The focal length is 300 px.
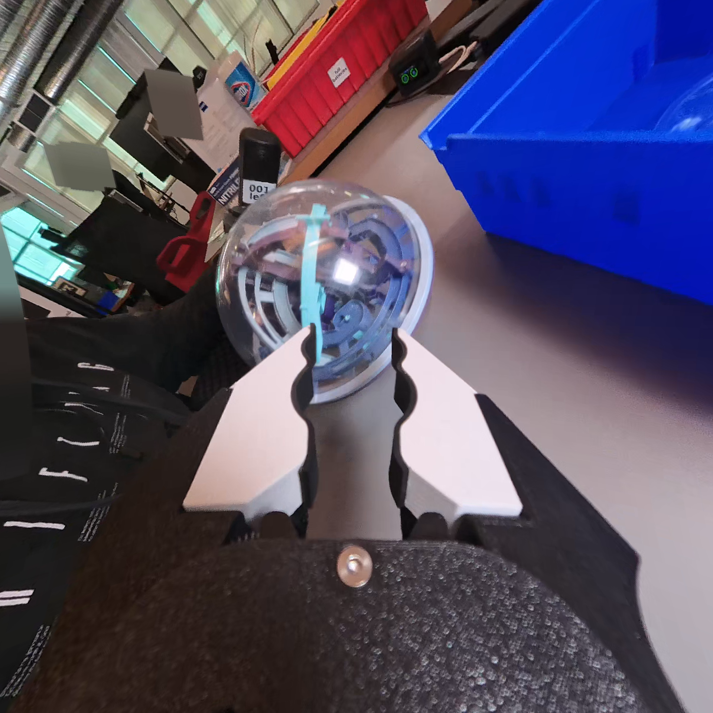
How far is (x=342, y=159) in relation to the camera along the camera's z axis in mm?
620

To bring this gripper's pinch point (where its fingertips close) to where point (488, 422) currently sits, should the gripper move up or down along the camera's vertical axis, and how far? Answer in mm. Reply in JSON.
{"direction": "down", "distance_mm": 33}

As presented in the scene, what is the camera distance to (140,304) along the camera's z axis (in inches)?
130.91

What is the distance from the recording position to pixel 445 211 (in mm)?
328

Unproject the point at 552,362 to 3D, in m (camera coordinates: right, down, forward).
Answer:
(0.122, 0.004, 0.186)

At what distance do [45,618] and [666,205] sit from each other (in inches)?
17.62

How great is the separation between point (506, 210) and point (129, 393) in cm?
44.3

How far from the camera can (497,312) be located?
0.745ft

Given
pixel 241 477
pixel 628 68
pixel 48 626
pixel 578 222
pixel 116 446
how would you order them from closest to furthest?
1. pixel 241 477
2. pixel 578 222
3. pixel 48 626
4. pixel 628 68
5. pixel 116 446

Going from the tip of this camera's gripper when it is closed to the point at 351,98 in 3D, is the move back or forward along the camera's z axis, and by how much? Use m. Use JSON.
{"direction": "forward", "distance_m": 0.489}

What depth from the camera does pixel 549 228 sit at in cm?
19.9

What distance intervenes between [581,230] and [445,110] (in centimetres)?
13.0

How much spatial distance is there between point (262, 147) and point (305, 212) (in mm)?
243

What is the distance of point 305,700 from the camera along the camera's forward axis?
0.04 meters

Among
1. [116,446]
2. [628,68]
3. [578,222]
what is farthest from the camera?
[116,446]

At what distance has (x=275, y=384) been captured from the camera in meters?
0.10

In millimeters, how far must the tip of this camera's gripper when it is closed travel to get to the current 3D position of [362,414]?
123

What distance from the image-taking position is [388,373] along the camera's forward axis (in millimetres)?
264

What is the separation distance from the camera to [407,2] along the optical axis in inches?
22.93

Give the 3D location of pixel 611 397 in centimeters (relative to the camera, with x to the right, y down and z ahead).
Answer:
(13.6, 2.2, 16.0)

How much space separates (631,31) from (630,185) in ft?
0.73

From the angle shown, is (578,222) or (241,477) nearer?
(241,477)

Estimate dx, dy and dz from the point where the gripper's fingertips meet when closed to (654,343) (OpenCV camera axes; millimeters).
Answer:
(159, 7, 7)

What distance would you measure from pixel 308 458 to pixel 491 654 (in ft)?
0.15

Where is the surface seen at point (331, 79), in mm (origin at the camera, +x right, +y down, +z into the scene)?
(-52, -575, 620)

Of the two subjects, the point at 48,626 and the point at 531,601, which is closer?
the point at 531,601

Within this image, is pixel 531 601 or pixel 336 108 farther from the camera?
pixel 336 108
